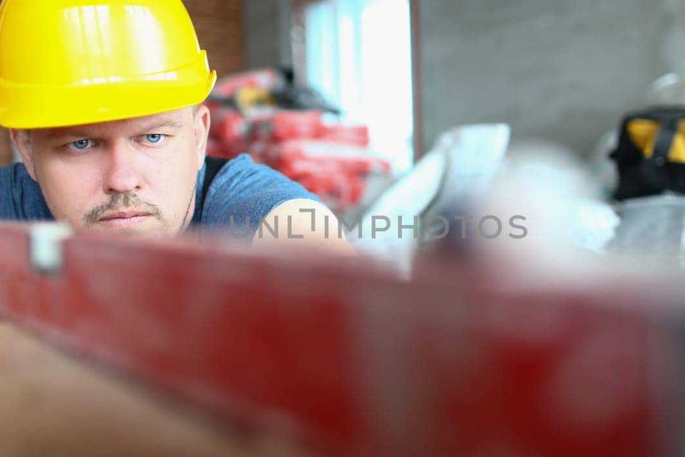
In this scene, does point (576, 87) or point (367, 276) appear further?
point (576, 87)

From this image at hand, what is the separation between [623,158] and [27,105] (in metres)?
2.29

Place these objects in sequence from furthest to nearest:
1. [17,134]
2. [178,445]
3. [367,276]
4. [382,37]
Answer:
[382,37] → [17,134] → [178,445] → [367,276]

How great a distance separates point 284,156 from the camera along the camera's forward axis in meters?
3.57

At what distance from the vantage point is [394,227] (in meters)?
2.47

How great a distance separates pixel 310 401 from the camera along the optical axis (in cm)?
27

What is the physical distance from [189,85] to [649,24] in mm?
3279

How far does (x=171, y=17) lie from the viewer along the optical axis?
1.06 m

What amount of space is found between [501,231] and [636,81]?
8.00ft

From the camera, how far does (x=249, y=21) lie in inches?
266

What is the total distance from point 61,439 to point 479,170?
7.92 ft

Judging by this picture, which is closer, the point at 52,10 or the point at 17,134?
the point at 52,10

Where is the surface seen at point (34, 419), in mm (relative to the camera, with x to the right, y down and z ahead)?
(-165, 103, 343)

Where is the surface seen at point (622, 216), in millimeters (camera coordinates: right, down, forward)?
(1025, -42, 2200)

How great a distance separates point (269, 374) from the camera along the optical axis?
0.96ft

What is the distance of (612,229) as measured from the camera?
2122 mm

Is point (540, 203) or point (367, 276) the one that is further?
point (540, 203)

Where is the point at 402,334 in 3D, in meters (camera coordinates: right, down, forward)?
(0.02, 0.04, 0.23)

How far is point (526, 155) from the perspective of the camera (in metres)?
3.87

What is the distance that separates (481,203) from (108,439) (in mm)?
2184

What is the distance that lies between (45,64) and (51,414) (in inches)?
32.1

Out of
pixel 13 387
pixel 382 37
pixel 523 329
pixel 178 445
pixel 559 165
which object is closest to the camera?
pixel 523 329

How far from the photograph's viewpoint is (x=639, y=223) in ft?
6.73
